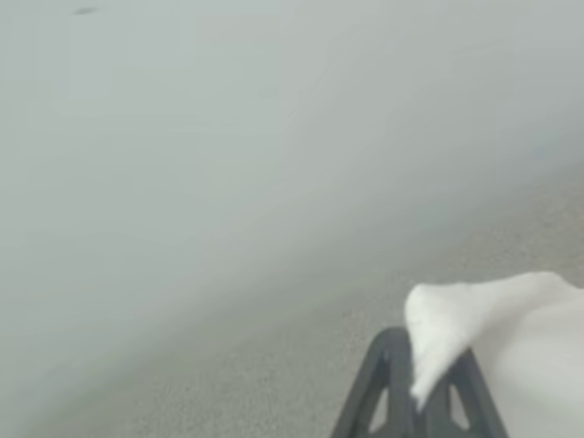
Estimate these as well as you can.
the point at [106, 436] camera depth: 384 mm
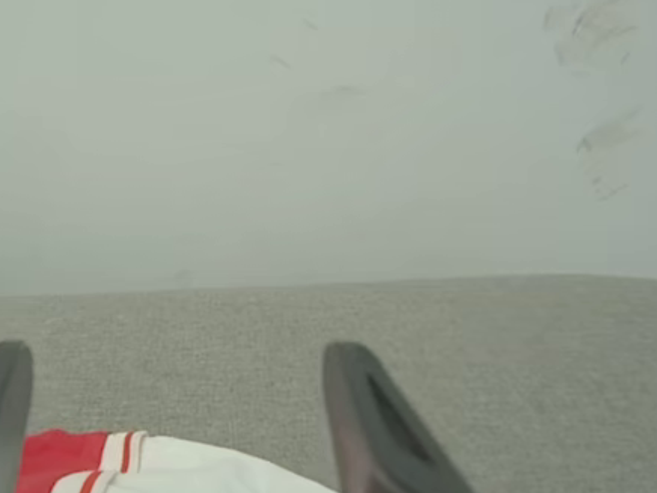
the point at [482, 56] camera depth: 614 mm
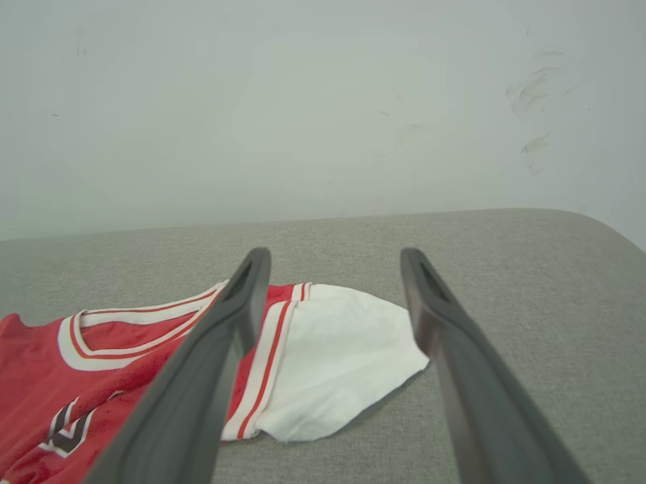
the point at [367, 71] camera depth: 520 mm
